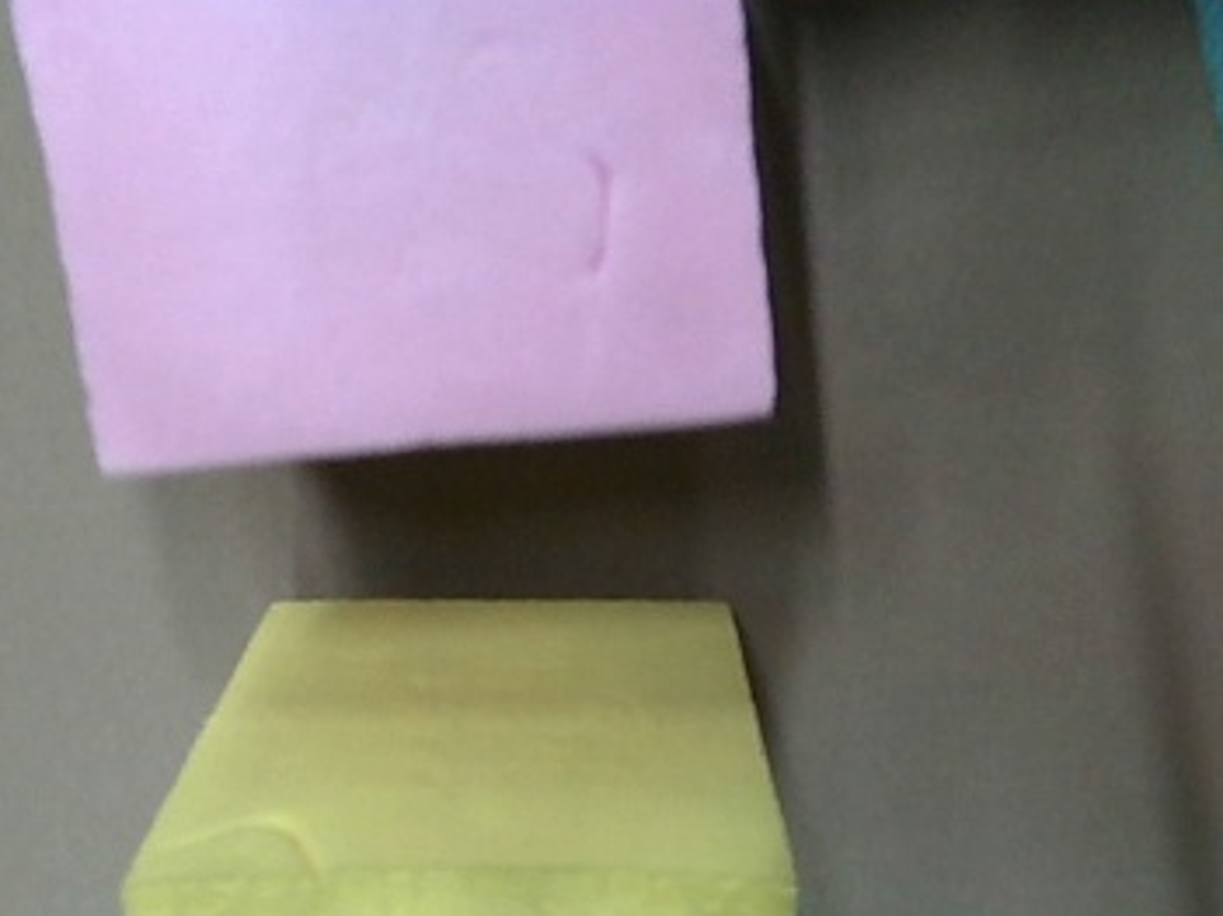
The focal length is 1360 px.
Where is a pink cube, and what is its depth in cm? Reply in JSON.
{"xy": [374, 1], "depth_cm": 11.3}
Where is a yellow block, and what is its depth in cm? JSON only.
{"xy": [461, 893], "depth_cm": 11.8}
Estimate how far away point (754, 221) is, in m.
0.116
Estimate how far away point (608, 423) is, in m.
0.120
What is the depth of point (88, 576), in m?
0.187
